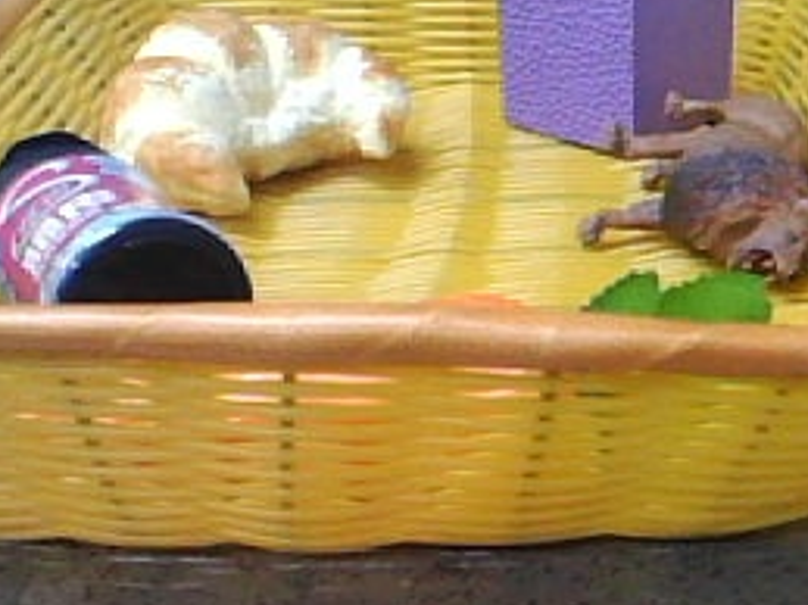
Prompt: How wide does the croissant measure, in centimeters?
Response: 5.4 centimetres

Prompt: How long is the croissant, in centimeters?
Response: 9.6 centimetres

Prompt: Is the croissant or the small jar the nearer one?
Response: The small jar

